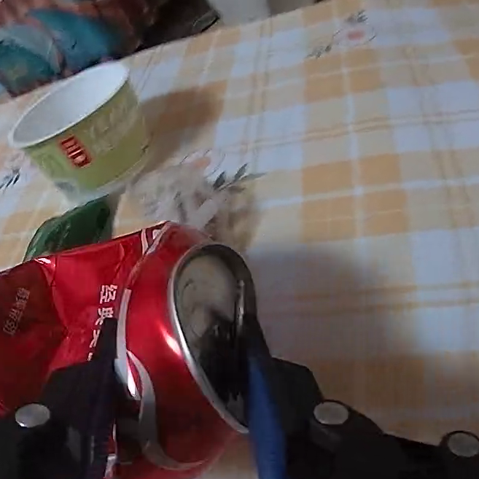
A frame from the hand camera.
After applying np.flipud to the image, which would appear higher, the upright green paper cup or the green wrapper? Answer in JSON. Answer: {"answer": "the green wrapper"}
Reading the photo as a north-up map, which of the upright green paper cup or the green wrapper would you reach first when walking in from its southern edge? Answer in JSON. Answer: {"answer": "the green wrapper"}
